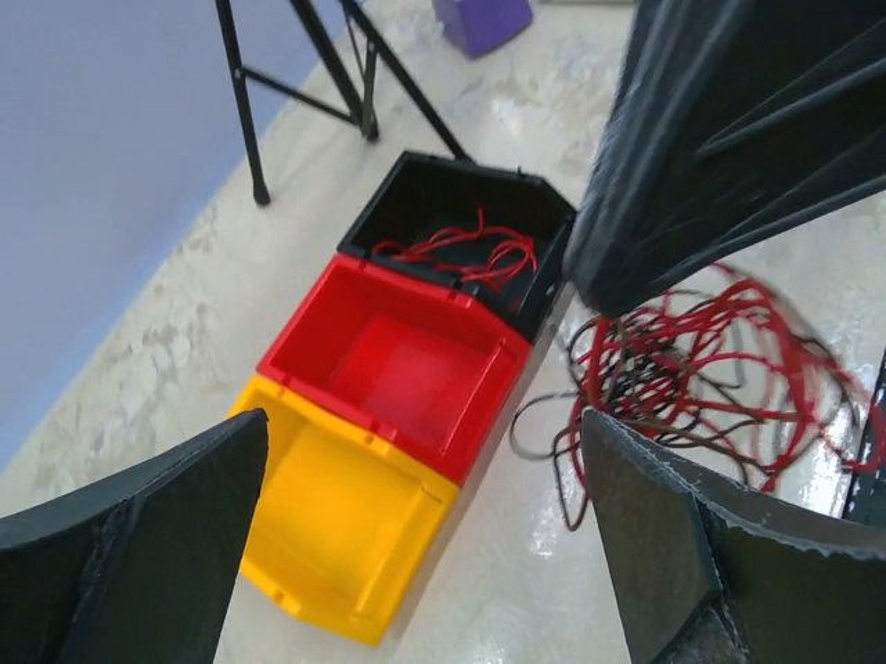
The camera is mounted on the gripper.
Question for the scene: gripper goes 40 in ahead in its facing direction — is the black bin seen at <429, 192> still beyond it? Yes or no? No
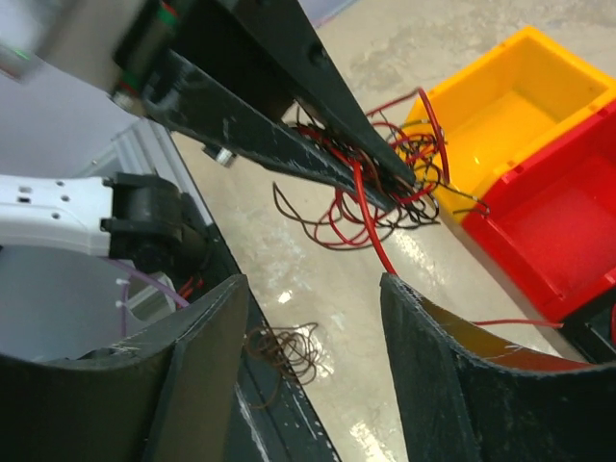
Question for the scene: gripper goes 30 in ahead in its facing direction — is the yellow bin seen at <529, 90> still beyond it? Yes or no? No
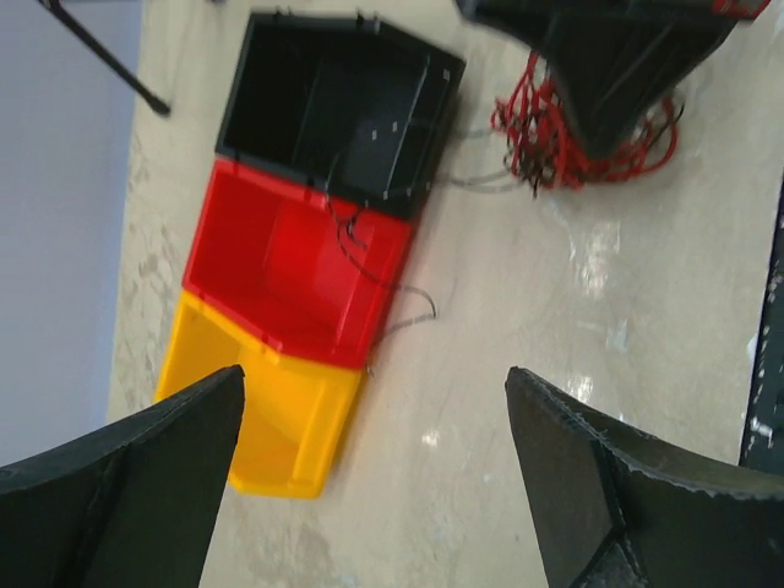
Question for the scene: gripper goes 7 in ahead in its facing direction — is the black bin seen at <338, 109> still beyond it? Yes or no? Yes
